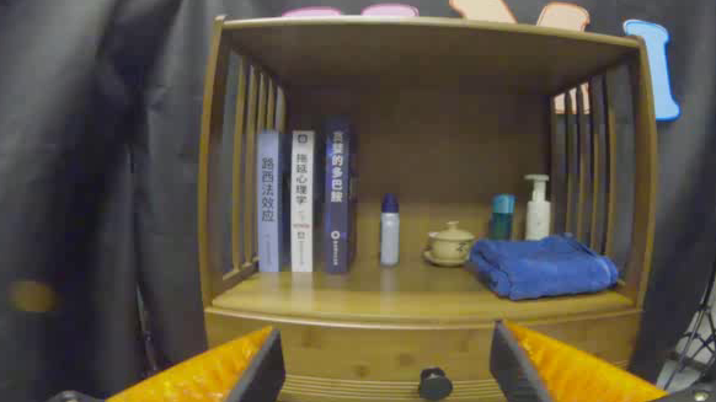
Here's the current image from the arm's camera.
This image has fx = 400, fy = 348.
[request] Given 100 centimetres, is the small bottle near x=390, y=230 nearer the camera than that? True or false?
[reply] true
[request] Let me know the depth of the white pump bottle near x=538, y=205.
[reply] 67.9 centimetres
[request] The wooden cabinet near x=425, y=274 closer than the drawer near x=380, y=360? True or false?
[reply] false
[request] How far into the scene is the countertop near x=380, y=295, counting from the camera?
[reply] 51.8 centimetres
